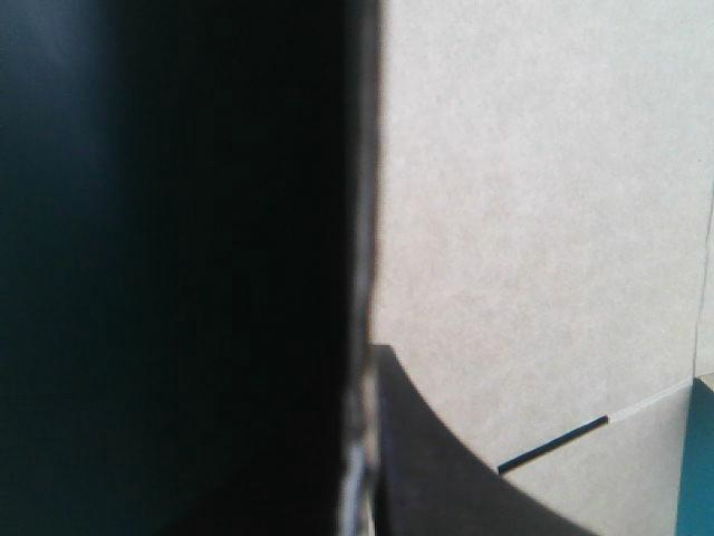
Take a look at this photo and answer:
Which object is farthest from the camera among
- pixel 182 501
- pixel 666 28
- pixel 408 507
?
pixel 666 28

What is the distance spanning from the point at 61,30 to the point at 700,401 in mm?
287

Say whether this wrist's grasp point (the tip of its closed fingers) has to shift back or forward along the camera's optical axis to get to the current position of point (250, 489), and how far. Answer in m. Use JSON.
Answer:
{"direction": "back", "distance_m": 0.052}

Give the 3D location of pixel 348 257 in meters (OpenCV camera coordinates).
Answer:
(-0.001, 0.005, 0.159)

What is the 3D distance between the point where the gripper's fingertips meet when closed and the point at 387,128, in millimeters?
74

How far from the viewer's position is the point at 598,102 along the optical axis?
0.194m

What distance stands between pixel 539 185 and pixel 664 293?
0.090 m

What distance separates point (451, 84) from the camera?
0.540 feet

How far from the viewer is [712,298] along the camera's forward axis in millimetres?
251

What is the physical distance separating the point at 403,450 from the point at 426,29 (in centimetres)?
12.0

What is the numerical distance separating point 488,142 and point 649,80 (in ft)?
0.245

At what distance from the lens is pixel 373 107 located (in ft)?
0.505

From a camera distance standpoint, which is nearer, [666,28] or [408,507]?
[408,507]

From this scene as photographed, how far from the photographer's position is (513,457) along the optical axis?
21.3cm

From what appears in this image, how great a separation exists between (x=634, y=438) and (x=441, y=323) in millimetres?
127

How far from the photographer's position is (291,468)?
0.073 meters

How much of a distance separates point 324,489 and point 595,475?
21.4 cm

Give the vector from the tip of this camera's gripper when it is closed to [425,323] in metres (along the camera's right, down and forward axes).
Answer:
(0.022, -0.004, 0.061)

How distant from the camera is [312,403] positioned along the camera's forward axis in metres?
0.091

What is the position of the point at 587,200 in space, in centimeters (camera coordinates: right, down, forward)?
(8.5, -1.5, 20.2)

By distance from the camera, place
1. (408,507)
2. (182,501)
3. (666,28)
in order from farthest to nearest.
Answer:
(666,28), (182,501), (408,507)

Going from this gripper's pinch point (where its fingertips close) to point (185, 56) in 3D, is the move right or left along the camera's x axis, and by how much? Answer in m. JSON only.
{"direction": "left", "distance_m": 0.040}

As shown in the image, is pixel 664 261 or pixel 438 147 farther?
pixel 664 261

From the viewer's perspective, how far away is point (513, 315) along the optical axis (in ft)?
0.650

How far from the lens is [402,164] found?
16.3cm

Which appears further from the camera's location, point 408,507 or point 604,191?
point 604,191

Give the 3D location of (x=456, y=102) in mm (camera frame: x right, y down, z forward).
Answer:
(31, -42, 167)
